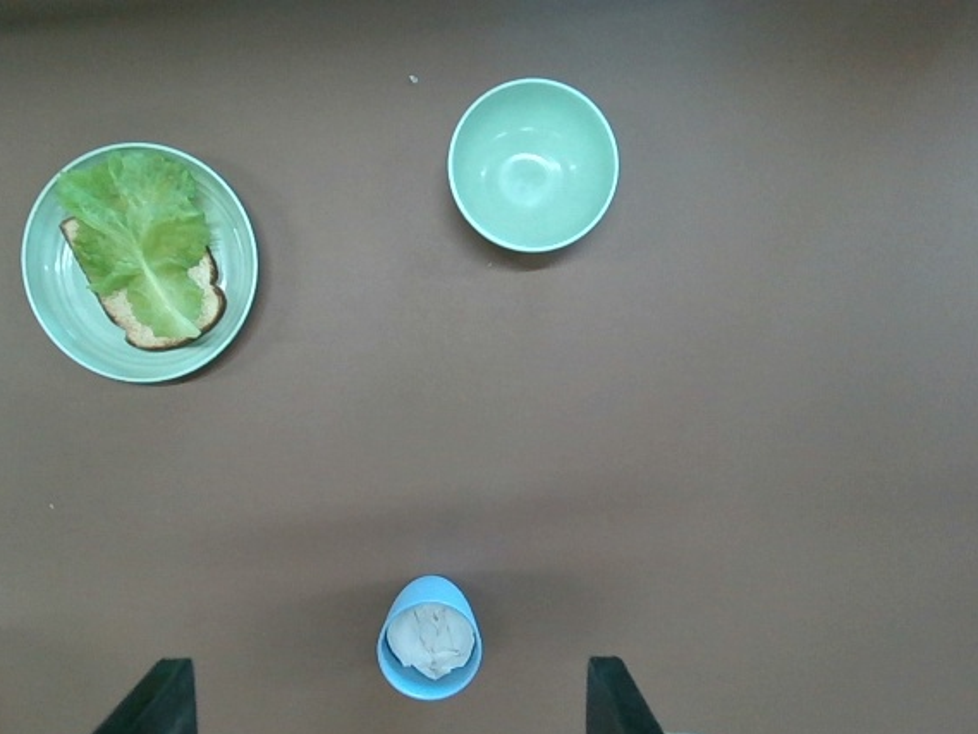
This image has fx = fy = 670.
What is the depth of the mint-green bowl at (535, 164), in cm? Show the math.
Real size ~ 13.5 cm
Edge pixels: (473, 225), (594, 104)
Size in pixels = sqrt((594 - 473)**2 + (225 - 104)**2) = 171 px
Depth = focal length * real size / size in pixels = 670 * 13.5 / 171 = 52.9 cm
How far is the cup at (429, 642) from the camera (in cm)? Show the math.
Real size ~ 8.5 cm
Edge pixels: (390, 682), (469, 603)
Size in pixels = sqrt((469 - 390)**2 + (682 - 603)**2) = 112 px
Depth = focal length * real size / size in pixels = 670 * 8.5 / 112 = 50.8 cm
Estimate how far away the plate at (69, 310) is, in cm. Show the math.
Real size ~ 20.0 cm
Edge pixels: (23, 263), (256, 263)
Size in pixels = 256 - 23 = 233 px
Depth = focal length * real size / size in pixels = 670 * 20.0 / 233 = 57.5 cm
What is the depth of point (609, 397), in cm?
58.8
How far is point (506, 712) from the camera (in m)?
0.610
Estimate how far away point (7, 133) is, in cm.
57.4
